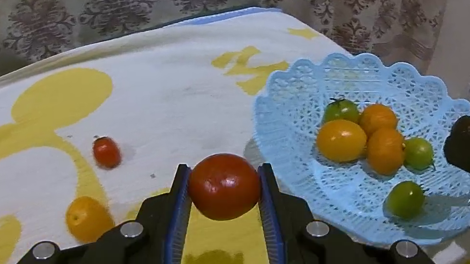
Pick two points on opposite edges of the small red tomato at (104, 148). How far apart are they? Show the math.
Actual size ≈ 3.2 cm
Opposite edges: (98, 137), (114, 168)
Size in pixels = √((114 − 98)² + (168 − 137)²) = 35 px
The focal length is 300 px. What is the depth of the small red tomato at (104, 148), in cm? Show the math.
Distance from the camera = focal length × actual size ÷ size in pixels = 300 × 3.2 ÷ 35 = 27.4 cm
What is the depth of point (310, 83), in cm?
28.5
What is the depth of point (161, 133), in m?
0.29
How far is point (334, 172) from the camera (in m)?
0.23
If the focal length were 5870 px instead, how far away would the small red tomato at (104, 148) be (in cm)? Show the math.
Distance from the camera = focal length × actual size ÷ size in pixels = 5870 × 3.2 ÷ 35 = 536.7 cm
